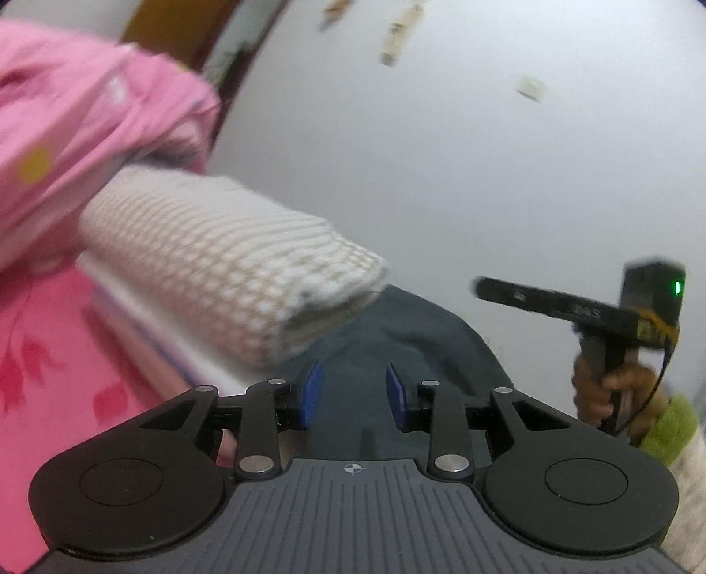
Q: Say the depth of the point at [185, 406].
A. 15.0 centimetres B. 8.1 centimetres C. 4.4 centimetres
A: B. 8.1 centimetres
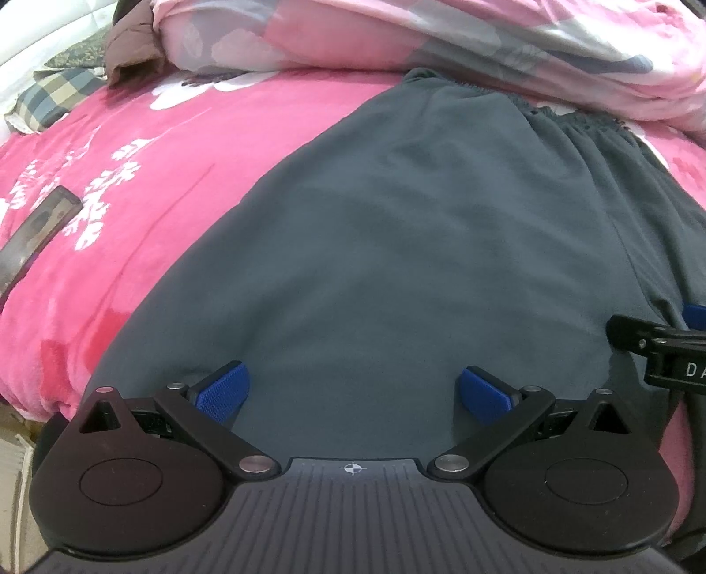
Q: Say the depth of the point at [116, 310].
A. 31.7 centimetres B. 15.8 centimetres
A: B. 15.8 centimetres
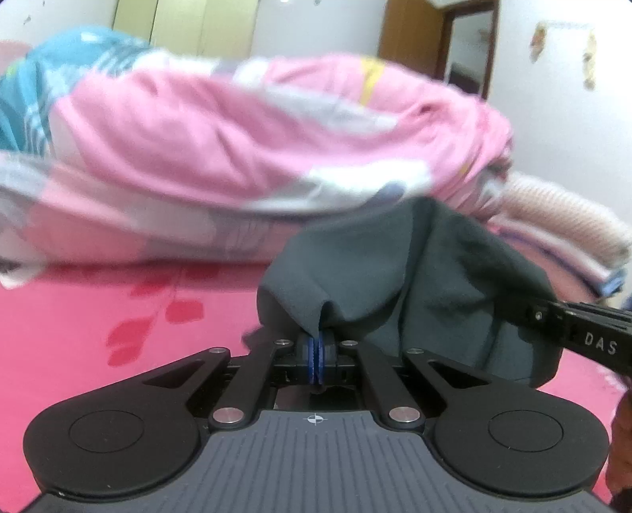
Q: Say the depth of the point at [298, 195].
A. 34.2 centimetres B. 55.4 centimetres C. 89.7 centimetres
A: A. 34.2 centimetres
